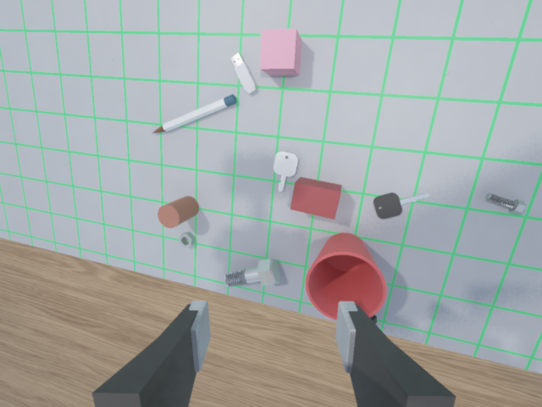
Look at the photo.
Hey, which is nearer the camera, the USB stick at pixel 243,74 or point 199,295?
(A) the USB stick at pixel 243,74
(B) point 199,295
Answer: A
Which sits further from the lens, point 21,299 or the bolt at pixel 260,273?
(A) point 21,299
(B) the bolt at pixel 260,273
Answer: A
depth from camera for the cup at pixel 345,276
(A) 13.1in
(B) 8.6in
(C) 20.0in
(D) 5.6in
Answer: A
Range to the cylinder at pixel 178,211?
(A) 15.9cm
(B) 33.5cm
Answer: B
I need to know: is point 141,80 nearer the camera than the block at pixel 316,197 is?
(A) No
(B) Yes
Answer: A
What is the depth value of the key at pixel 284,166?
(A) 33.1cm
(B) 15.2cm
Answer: A
